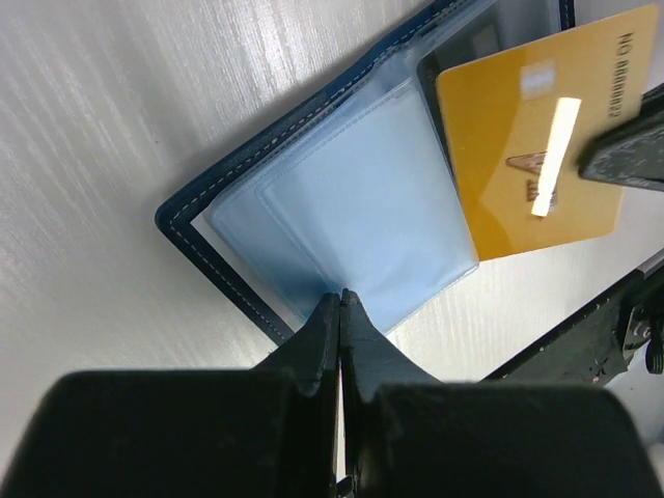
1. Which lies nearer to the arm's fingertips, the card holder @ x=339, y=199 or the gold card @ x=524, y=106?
the card holder
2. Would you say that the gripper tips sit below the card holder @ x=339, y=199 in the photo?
yes
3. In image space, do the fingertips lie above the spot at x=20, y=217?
no
